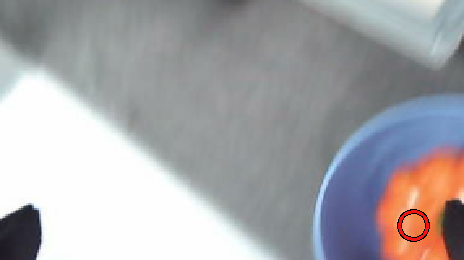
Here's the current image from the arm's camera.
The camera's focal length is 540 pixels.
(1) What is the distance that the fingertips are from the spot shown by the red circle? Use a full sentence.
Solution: Right now, the spot shown by the red circle is 17.6 cm from the gripper tips.
